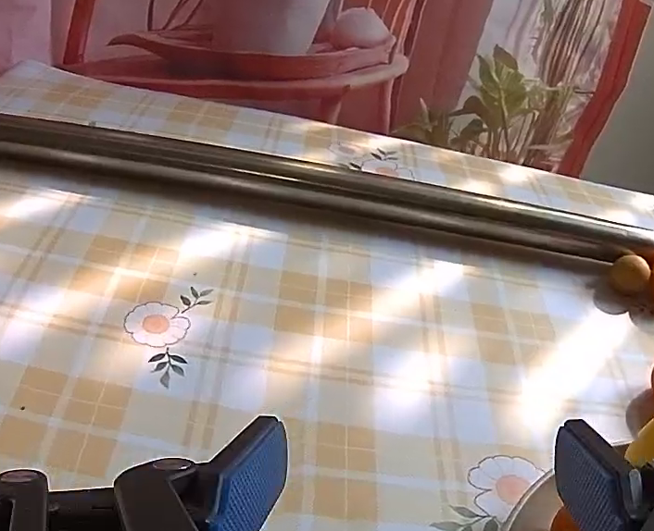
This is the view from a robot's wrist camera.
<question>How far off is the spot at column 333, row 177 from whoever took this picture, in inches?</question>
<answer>approximately 15.9 inches</answer>
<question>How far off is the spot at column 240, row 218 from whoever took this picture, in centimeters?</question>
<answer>approximately 39.7 centimeters</answer>
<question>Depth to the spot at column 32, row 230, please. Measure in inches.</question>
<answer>approximately 13.7 inches</answer>
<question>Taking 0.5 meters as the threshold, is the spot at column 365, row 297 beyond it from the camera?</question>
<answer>no</answer>
